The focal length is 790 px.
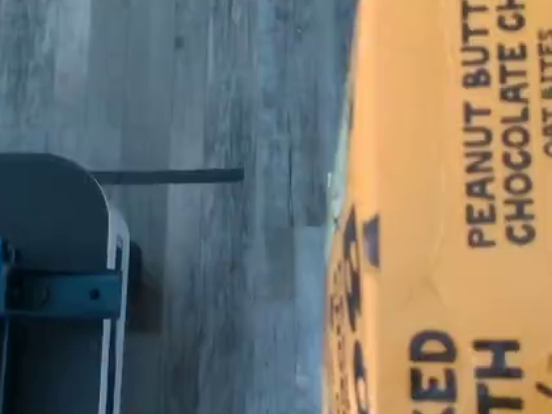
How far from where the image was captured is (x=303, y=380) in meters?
0.999

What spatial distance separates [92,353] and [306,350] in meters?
0.376

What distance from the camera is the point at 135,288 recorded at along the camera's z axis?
3.314 ft

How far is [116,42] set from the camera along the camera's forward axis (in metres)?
1.130

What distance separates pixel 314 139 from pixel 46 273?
0.488 m

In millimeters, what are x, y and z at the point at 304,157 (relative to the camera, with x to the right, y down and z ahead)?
(39, -67, 1075)

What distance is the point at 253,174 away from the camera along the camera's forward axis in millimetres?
1071

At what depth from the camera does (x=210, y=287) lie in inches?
40.70

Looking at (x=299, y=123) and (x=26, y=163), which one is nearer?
(x=26, y=163)

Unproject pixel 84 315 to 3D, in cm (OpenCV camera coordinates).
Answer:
(-16.4, 9.3, 68.0)

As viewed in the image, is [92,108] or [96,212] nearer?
[96,212]

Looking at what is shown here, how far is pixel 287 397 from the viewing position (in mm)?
994

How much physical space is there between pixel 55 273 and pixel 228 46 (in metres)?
0.529

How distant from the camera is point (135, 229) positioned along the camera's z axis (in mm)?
1057

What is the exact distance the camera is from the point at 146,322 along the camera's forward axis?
1.025m

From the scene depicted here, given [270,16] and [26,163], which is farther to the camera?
[270,16]

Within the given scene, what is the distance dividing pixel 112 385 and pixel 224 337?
11.94 inches
